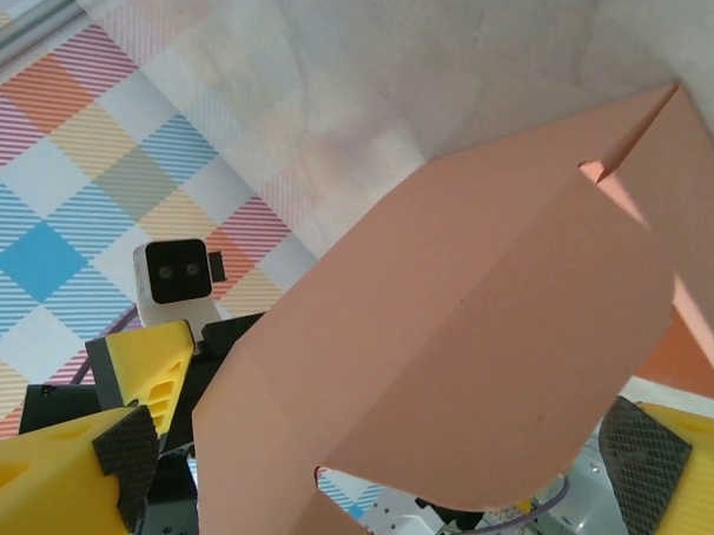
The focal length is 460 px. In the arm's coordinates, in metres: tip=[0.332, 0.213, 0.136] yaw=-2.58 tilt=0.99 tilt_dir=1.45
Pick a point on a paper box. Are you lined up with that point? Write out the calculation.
Paper box: pixel (443, 363)
Where the gripper would land if lowered vertically: (654, 119)
Offset right in the picture ≈ 0.001 m
Offset up in the picture ≈ -0.009 m
Picture right, in the arm's axes = (cos(yaw), sin(yaw)) = (cos(-2.58), sin(-2.58)) = (-0.846, -0.533)
Picture up, in the arm's axes = (-sin(yaw), cos(yaw)) = (0.533, -0.846)
Move = offset right × picture right + offset up × picture up = 0.001 × (-0.846, -0.533) + (-0.009) × (0.533, -0.846) = (-0.006, 0.007) m
Goal = tip + move = (0.332, 0.213) + (-0.006, 0.007) = (0.326, 0.220) m
Distance to move = √((-0.006)² + 0.007²) = 0.009 m
Lined up (within 0.02 m)? 0.009 < 0.02, so yes
